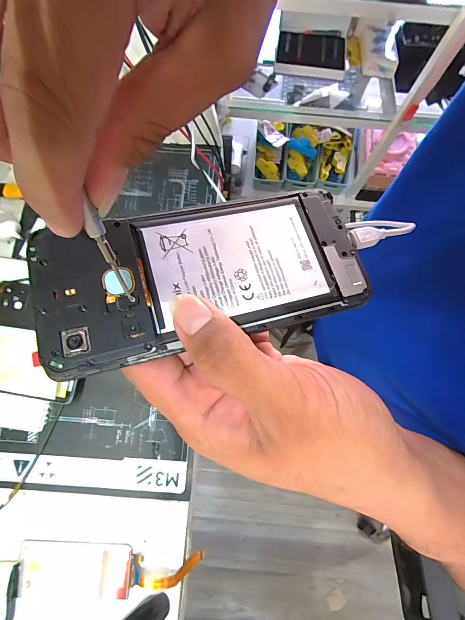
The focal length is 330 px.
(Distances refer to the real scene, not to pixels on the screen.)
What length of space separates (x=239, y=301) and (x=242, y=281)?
1.1 centimetres

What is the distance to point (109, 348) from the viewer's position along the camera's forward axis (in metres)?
0.138

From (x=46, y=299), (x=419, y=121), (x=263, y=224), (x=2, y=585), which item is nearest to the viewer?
(x=46, y=299)

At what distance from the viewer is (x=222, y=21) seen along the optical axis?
0.090m

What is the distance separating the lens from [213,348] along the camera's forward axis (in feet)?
0.397

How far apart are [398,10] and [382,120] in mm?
254

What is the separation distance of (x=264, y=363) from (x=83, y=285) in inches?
3.43

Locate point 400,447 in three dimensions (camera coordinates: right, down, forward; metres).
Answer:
(0.071, 0.058, 0.138)

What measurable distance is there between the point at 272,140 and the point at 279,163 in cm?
7.2

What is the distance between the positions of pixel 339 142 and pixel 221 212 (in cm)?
109.9

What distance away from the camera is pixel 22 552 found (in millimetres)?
451

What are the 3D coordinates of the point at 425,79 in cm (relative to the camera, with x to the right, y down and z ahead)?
(40.4, -48.4, 68.1)

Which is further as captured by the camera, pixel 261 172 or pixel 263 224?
pixel 261 172

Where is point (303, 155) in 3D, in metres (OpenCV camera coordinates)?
(0.228, -0.501, 1.051)

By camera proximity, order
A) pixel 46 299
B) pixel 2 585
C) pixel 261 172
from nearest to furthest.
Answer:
pixel 46 299, pixel 2 585, pixel 261 172

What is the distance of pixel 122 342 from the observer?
0.460 ft

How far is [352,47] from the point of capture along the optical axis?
0.872 metres

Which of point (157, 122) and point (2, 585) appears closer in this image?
point (157, 122)

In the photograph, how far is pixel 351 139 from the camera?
106.8 centimetres

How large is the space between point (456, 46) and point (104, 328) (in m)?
0.840

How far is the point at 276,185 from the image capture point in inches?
42.48

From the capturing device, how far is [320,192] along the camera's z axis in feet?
0.612

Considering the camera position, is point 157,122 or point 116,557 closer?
point 157,122
